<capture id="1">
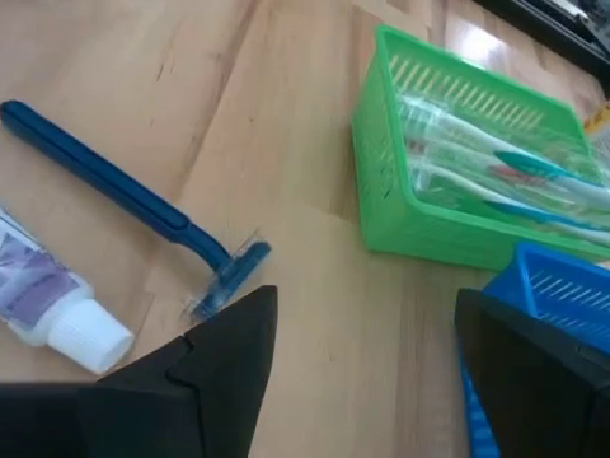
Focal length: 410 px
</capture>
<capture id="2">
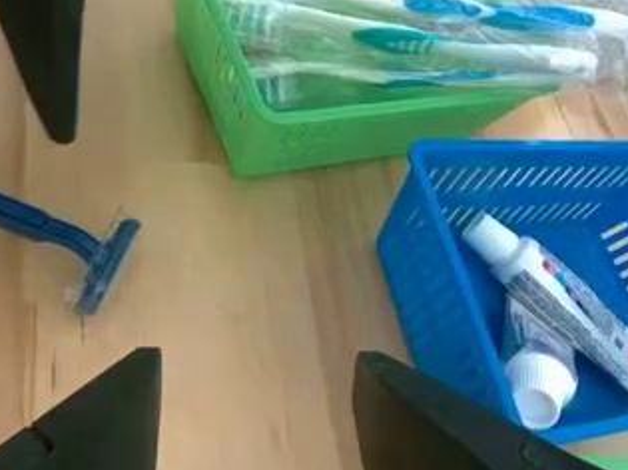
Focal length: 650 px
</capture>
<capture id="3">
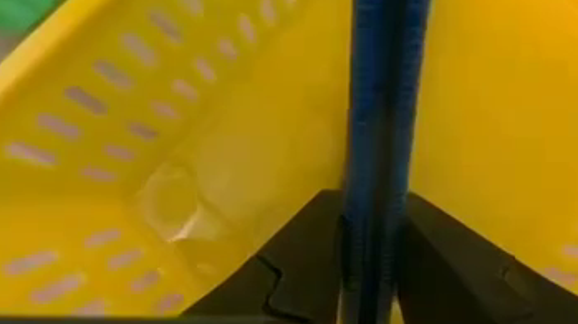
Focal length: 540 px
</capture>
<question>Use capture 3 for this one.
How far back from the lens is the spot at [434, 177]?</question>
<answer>Approx. 13.5 centimeters</answer>
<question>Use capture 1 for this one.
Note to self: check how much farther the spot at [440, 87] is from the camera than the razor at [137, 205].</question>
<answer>Approx. 7.9 centimeters</answer>
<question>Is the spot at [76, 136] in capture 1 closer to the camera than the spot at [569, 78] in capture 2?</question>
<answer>Yes</answer>
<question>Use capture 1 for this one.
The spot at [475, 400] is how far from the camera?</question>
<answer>Approx. 18.0 centimeters</answer>
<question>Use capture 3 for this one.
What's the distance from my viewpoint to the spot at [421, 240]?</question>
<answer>Approx. 8.2 centimeters</answer>
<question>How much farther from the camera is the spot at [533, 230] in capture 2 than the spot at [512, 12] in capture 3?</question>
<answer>19.4 centimeters</answer>
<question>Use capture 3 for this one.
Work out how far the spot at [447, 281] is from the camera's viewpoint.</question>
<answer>Approx. 7.2 centimeters</answer>
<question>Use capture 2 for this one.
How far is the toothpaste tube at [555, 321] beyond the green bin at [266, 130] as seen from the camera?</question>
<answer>Approx. 6.0 centimeters</answer>
